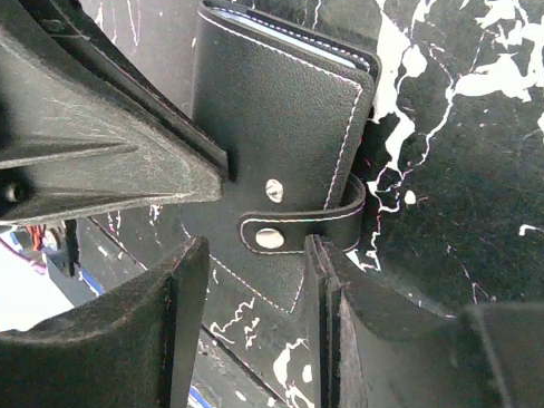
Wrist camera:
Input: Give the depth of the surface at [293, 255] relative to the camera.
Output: 16.5 cm
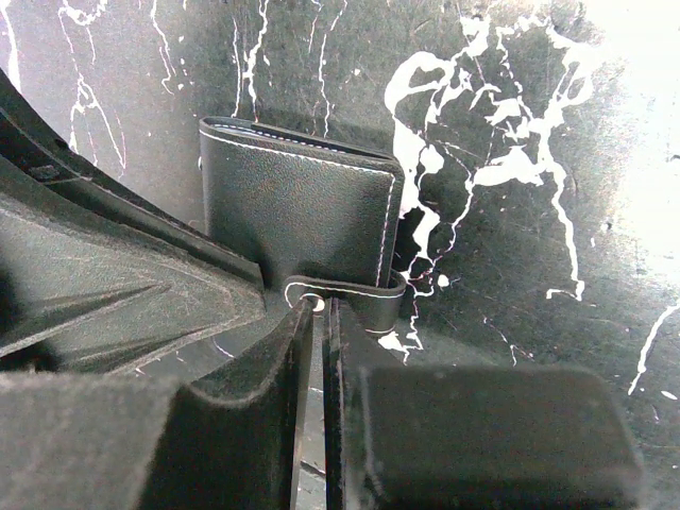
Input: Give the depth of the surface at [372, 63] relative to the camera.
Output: 12.7 cm
